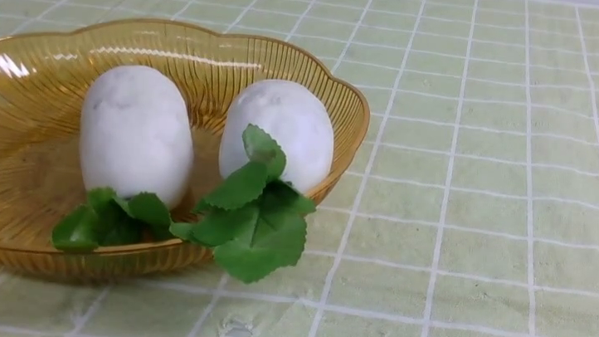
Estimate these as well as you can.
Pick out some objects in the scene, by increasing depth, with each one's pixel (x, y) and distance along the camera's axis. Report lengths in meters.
- green leaf sprig: [254, 224], 0.320 m
- white oval object: [288, 111], 0.358 m
- white oval object: [135, 134], 0.361 m

